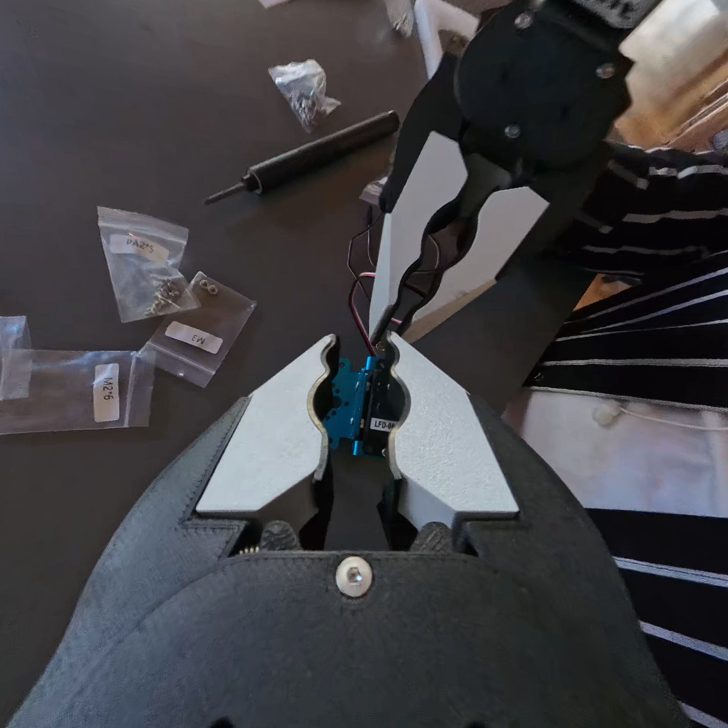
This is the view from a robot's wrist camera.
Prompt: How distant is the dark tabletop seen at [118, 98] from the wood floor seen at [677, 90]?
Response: about 520.0 cm

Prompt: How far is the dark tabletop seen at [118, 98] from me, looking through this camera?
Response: about 19.7 cm

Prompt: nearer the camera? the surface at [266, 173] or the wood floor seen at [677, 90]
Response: the surface at [266, 173]

